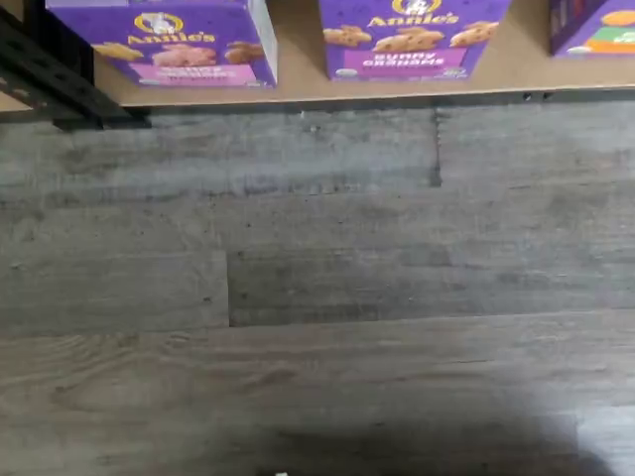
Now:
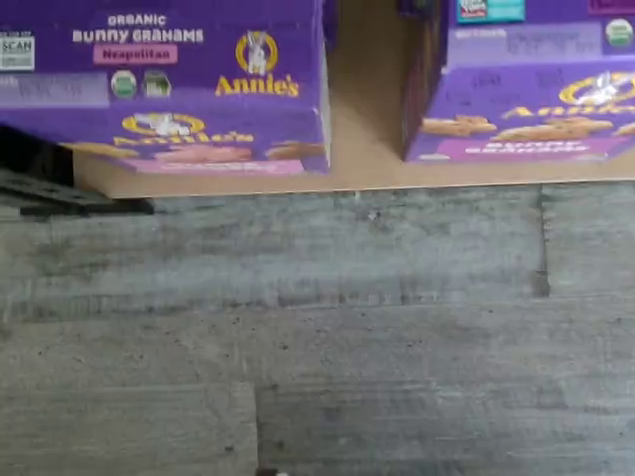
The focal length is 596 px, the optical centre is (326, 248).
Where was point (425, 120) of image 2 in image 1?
[324, 31]
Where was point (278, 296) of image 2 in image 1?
[244, 187]
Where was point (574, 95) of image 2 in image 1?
[402, 5]
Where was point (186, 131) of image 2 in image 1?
[172, 30]
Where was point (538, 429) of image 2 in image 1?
[431, 281]
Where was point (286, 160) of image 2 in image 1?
[240, 65]
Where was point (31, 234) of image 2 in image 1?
[59, 143]
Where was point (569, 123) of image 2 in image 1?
[415, 33]
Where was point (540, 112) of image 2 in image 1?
[389, 22]
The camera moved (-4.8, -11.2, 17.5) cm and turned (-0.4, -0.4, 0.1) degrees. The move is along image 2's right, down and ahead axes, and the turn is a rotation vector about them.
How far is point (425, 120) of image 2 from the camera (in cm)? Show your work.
Same point in image 1: (324, 31)
Lens distortion: small
Without the rotation = (324, 31) rotated by (0.4, 0.4, -0.1) degrees = (328, 26)
Disparity in x = 328 - 425 = -97 px
Pixels from centre = 328 - 326 = 2 px
Depth = (focal length * move right - pixels from centre * move ahead) / disparity = (596 * (-4.8) - 2 * 17.5) / (-97) = (-2860.8 - 35) / (-97) = -2895.8 / (-97) = 29.9 cm
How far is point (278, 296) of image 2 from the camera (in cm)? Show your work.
Same point in image 1: (244, 187)
Lens distortion: small
Without the rotation = (244, 187) rotated by (0.4, 0.4, -0.1) degrees = (248, 183)
Disparity in y = 183 - 296 = -113 px
Pixels from centre = 183 - 248 = -65 px
Depth = (focal length * move down - pixels from centre * move ahead) / disparity = (596 * (-11.2) - (-65) * 17.5) / (-113) = (-6675.2 - (-1137.5)) / (-113) = -5537.7 / (-113) = 49.0 cm
